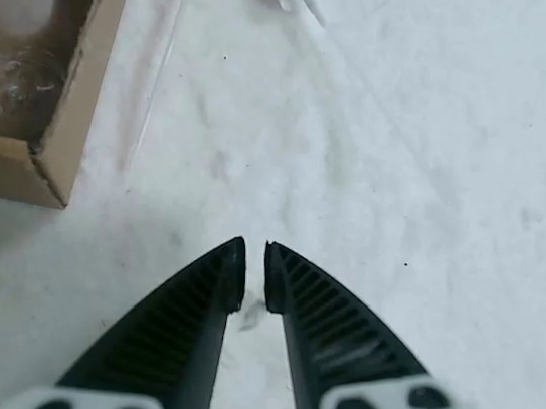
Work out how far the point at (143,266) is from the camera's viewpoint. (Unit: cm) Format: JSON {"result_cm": 18.3}
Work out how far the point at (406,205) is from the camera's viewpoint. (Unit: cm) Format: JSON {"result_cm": 22.5}
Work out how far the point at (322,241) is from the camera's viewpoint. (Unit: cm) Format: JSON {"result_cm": 20.7}
